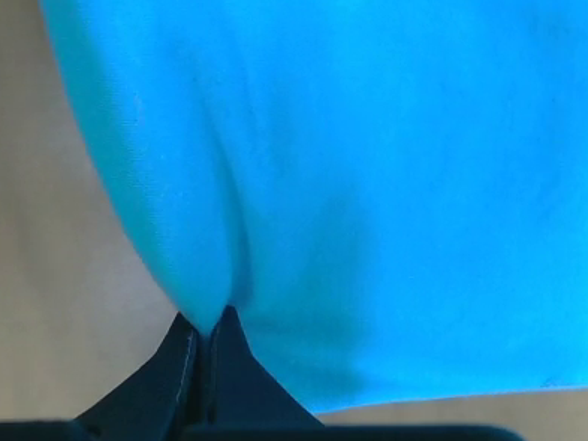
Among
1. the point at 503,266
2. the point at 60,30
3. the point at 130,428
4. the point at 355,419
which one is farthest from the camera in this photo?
the point at 355,419

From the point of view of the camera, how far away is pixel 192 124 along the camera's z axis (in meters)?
0.135

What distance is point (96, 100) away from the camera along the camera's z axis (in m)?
0.135

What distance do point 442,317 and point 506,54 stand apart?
6.6cm

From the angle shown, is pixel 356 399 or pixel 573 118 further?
pixel 356 399

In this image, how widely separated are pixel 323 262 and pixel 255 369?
0.174 ft

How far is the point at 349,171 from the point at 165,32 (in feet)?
0.170

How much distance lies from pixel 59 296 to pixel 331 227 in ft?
0.252

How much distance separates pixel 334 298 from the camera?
152 mm

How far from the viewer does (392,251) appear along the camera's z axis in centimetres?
14.9

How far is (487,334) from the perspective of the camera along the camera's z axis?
0.159 meters

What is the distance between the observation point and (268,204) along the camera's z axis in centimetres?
14.2

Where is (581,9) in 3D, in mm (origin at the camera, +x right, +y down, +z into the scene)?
(59, -44, 129)

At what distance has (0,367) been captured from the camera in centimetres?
16.4

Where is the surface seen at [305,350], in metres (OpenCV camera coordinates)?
(0.003, 0.035, 0.157)

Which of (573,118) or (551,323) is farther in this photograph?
(551,323)

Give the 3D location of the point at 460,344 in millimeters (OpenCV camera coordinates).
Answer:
(44, 33, 160)

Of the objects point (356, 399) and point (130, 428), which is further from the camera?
point (356, 399)

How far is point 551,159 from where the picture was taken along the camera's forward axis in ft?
0.461

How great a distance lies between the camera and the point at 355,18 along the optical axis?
0.128m

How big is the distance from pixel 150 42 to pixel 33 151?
0.137ft

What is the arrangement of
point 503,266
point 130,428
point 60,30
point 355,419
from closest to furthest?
point 130,428
point 60,30
point 503,266
point 355,419

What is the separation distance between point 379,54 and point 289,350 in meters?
0.078
